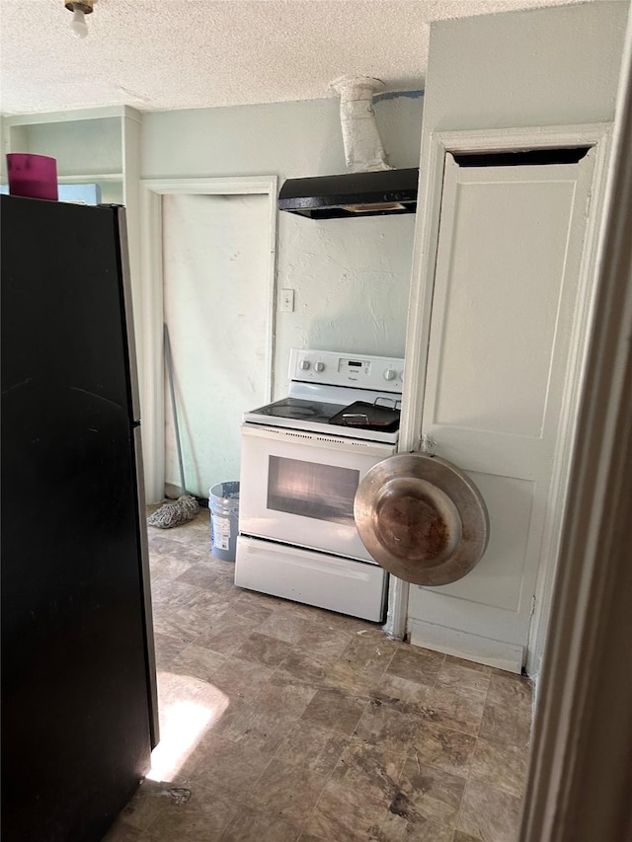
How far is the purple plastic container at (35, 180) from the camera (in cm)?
125.1
